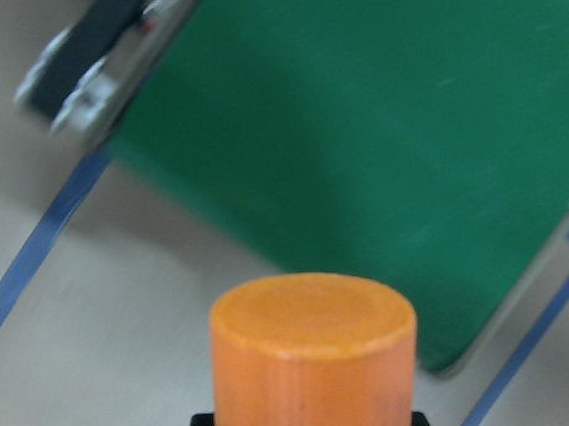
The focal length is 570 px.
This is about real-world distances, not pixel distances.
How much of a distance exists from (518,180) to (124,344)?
17.8cm

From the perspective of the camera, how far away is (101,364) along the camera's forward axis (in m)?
0.255

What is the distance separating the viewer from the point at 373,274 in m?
0.207

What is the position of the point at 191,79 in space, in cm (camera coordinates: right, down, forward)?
(-2.9, -4.2, 18.2)

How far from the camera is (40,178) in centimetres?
23.6

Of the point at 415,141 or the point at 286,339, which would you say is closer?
the point at 286,339

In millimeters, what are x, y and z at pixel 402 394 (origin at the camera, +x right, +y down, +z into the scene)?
(26, 40, 125)

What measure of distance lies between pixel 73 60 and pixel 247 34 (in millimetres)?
56

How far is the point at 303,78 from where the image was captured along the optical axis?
191 millimetres

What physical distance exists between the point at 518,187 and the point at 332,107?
7.7 cm

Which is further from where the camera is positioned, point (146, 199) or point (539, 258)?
point (146, 199)

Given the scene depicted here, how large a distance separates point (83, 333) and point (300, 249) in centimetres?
11.5

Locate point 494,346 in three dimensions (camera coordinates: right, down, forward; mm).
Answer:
(113, 72, 312)

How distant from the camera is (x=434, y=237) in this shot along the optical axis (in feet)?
0.688

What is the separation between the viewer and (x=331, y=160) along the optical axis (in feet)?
0.646

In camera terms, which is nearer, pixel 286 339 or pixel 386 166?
pixel 286 339

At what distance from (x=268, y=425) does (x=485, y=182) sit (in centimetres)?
13.1

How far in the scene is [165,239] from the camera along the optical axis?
0.251m

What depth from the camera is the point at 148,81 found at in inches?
7.07

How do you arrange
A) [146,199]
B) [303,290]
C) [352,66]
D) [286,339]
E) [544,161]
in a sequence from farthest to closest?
[146,199]
[544,161]
[352,66]
[303,290]
[286,339]

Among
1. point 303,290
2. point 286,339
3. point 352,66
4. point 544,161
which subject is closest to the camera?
point 286,339

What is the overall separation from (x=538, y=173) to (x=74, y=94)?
0.164 meters

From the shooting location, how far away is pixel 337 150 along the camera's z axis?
7.76 inches
